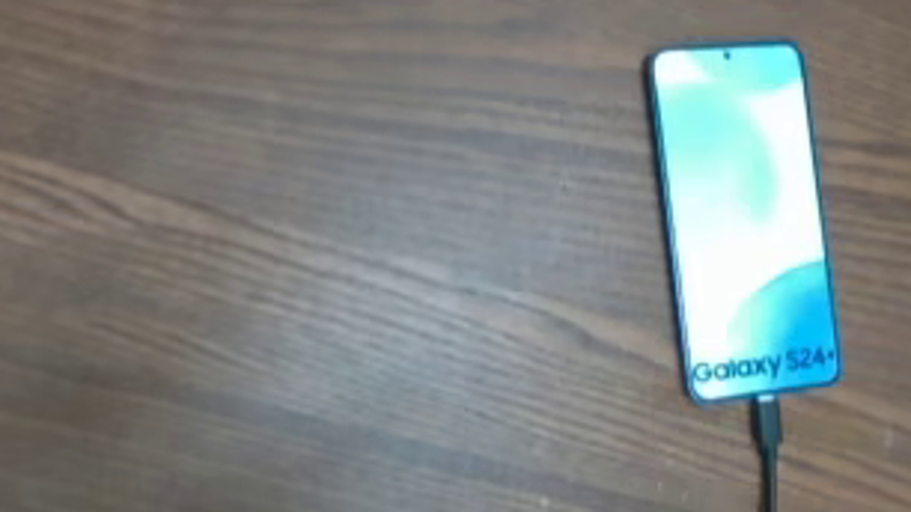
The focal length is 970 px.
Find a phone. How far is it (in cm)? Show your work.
Pixel: (751, 275)
Edges: (722, 43), (767, 395)
Apparent size = √((767 - 722)² + (395 - 43)²) = 355 px
Actual size ≈ 15.7 cm
Depth = focal length · actual size / apparent size = 970 · 15.7 / 355 = 42.9 cm
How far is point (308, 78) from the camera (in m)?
0.398
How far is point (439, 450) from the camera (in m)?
0.406
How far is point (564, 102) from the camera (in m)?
0.422
